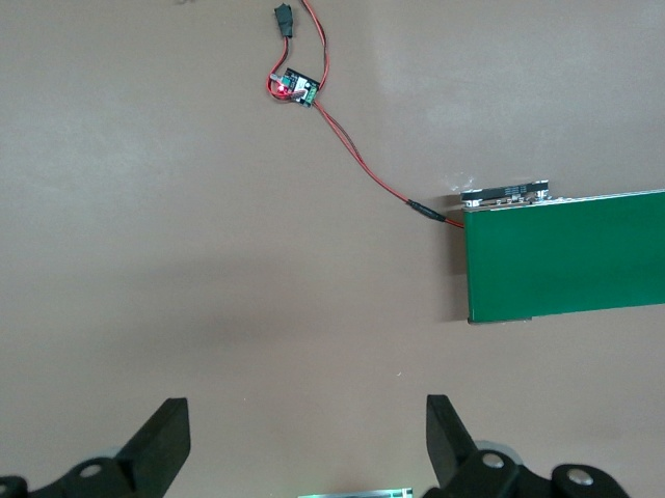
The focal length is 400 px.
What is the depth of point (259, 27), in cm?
53.4
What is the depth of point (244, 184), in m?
0.57
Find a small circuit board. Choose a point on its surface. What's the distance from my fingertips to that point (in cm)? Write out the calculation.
Where the fingertips would meet: pixel (310, 405), depth ≈ 16.4 cm
Small circuit board: pixel (296, 82), depth ≈ 53.8 cm
Ahead = object depth − fingertip depth = 53.8 − 16.4 = 37.4 cm
Right of the fingertips ≈ -4.2 cm
Down from the fingertips ≈ -29.2 cm
Total distance = √(ahead² + right² + down²) = √(37.4² + (-4.2)² + (-29.2)²) = 47.6 cm
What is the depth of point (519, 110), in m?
0.55
